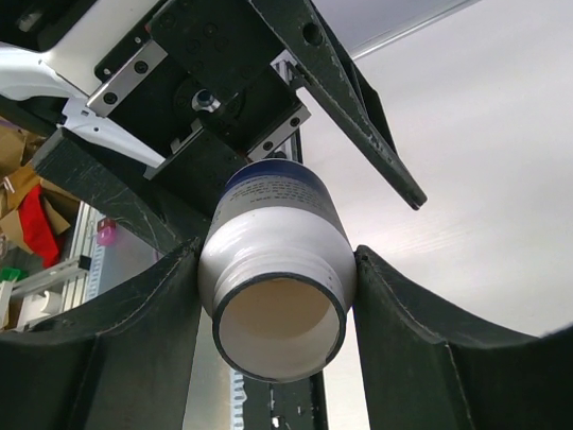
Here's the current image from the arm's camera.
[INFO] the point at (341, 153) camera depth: 64 centimeters.
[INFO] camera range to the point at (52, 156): 17 centimeters.
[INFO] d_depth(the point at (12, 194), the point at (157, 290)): 233 centimeters.
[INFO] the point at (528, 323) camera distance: 43 centimeters.
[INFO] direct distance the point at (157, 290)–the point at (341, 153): 56 centimeters.
